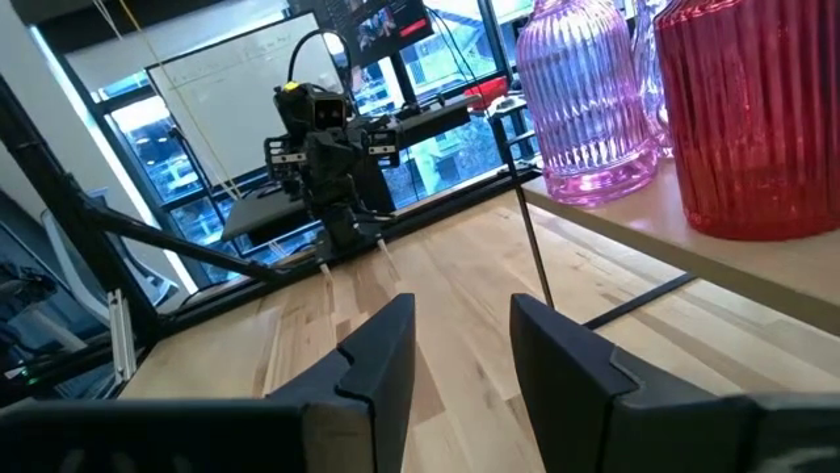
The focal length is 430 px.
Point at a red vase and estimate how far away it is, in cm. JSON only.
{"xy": [748, 50], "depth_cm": 13.4}
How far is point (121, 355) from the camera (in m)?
0.641
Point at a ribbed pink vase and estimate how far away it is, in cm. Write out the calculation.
Pixel: (572, 47)
Edges: (530, 111), (637, 85)
Apparent size = sqrt((637 - 530)^2 + (111 - 85)^2) = 110 px
True size: about 5.7 cm
Distance = focal length * true size / apparent size = 430 * 5.7 / 110 = 22.3 cm
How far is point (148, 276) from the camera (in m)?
2.443
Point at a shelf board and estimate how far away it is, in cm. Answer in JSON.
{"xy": [782, 273], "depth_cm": 13.8}
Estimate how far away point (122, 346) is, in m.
0.648
